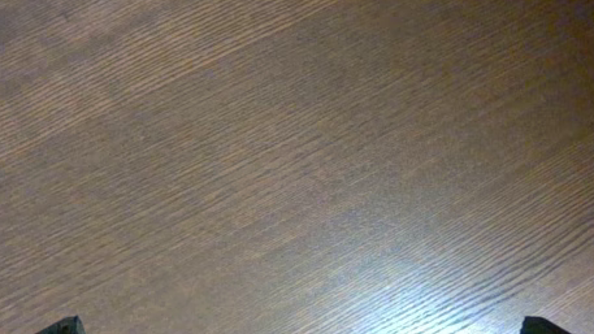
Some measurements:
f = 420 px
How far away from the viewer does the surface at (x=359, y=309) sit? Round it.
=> 32 centimeters
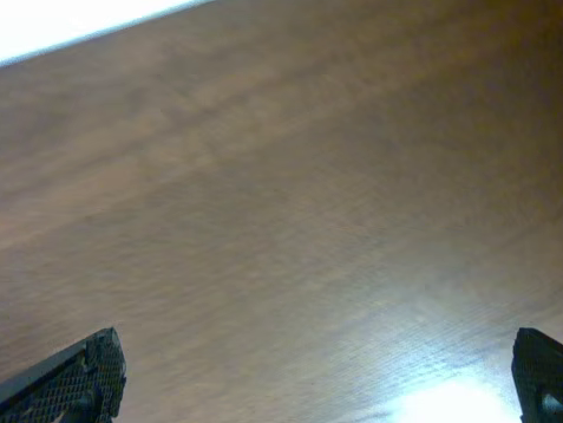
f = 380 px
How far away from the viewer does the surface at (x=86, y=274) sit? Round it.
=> 33 centimeters
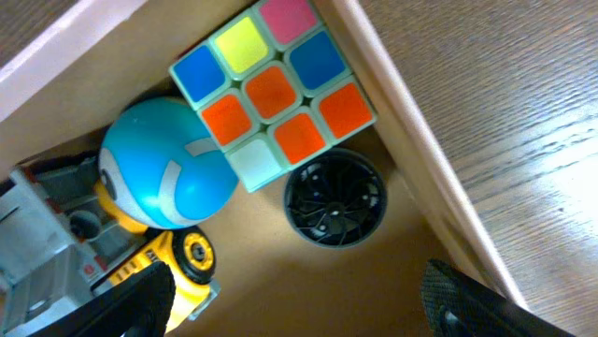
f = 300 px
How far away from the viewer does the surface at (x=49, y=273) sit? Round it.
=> 12 centimeters
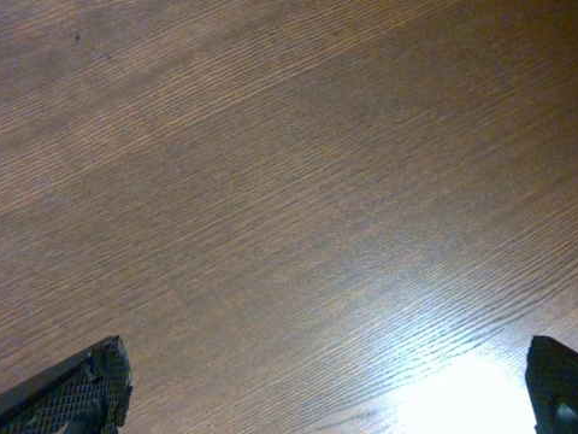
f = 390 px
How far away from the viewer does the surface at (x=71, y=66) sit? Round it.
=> 29 centimeters
